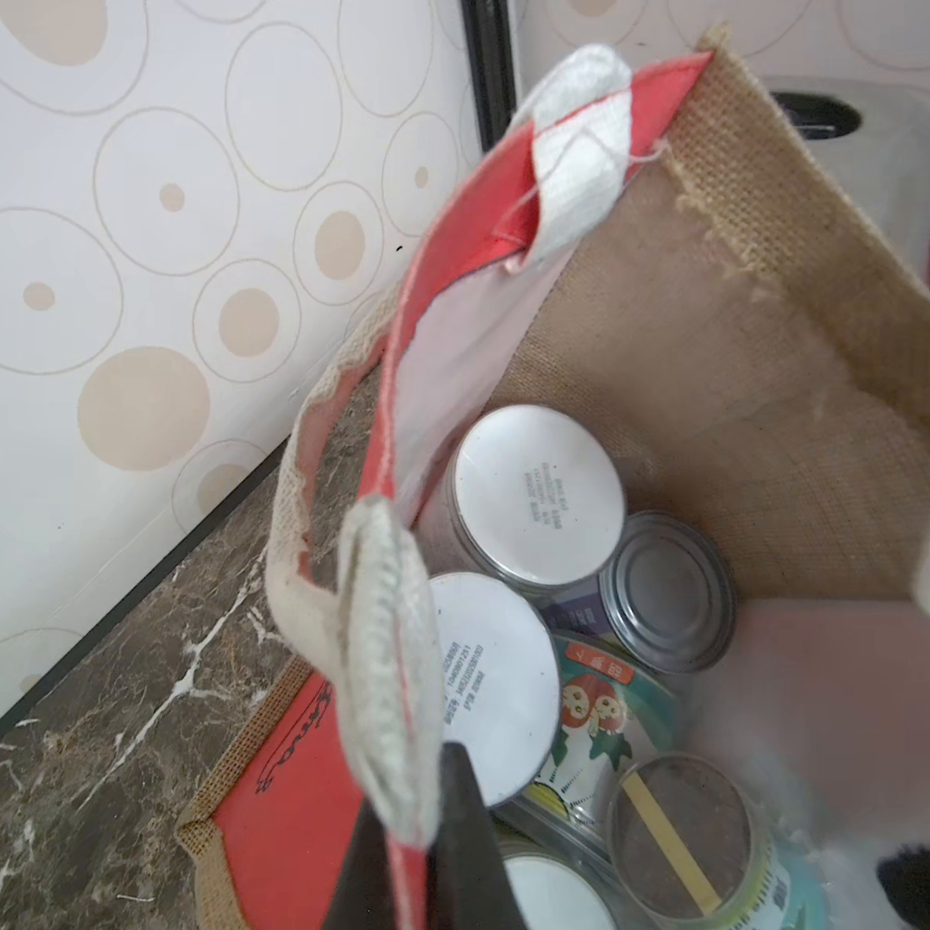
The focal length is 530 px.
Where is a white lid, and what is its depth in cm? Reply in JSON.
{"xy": [533, 479], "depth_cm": 24.7}
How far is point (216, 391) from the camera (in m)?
0.48
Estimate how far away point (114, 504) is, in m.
0.45
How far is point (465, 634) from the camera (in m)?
0.22
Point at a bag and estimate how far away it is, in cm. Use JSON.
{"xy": [685, 299], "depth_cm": 17.7}
